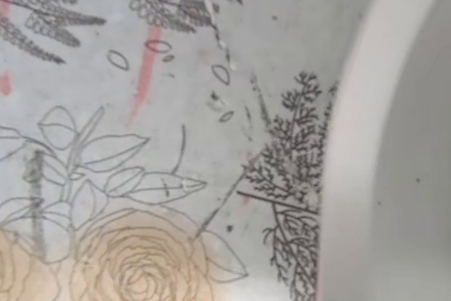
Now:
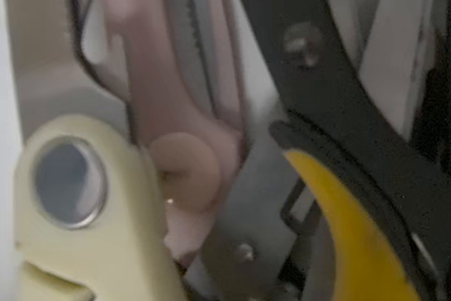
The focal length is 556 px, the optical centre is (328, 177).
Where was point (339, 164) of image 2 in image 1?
moved
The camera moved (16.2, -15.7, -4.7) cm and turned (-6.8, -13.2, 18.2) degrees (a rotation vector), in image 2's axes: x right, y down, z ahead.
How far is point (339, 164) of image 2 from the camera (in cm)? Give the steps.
In image 1: it moved, so can't triangulate
Depth ≈ 9.2 cm
